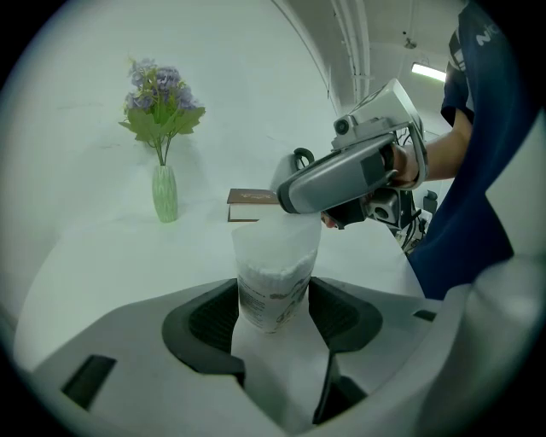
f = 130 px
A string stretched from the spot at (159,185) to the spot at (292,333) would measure 33 centimeters.
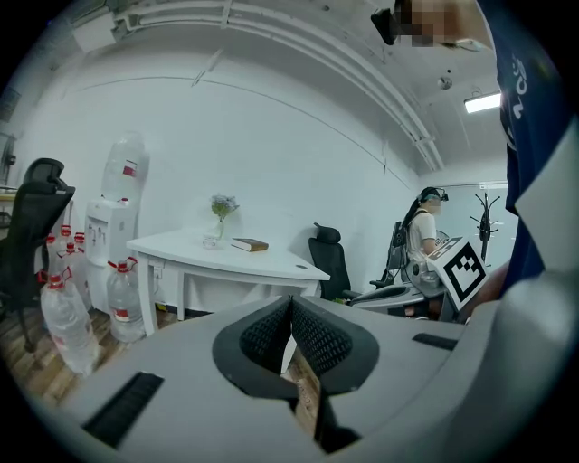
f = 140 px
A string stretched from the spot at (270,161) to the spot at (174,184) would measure 83 centimeters.
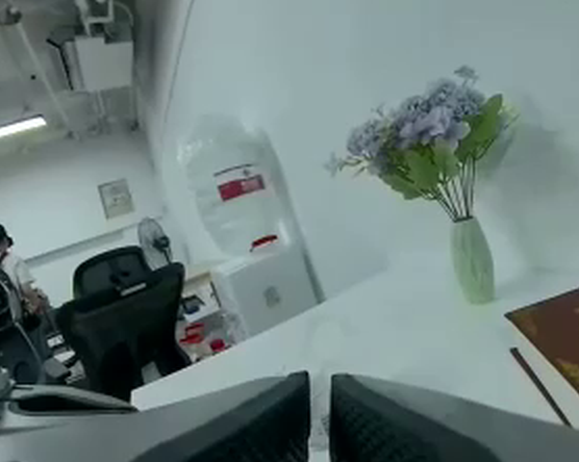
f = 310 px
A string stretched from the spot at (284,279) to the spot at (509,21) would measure 97 centimeters.
